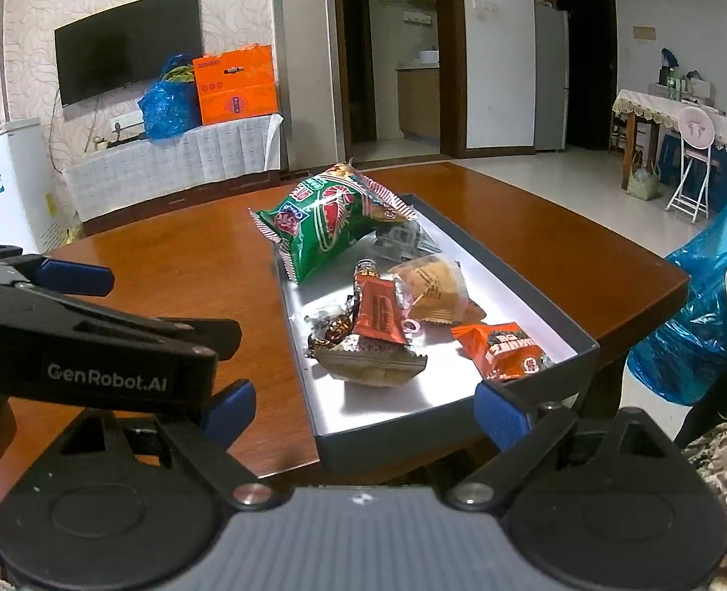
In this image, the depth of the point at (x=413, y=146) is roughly 3.33 meters.
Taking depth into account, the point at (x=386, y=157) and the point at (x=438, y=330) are 2.88 meters apart.
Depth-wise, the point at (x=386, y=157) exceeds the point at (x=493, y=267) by 2.61 meters.
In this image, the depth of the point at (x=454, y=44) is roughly 2.34 meters.
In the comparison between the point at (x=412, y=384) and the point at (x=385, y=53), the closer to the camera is the point at (x=412, y=384).
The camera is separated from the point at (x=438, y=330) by 0.27 meters.
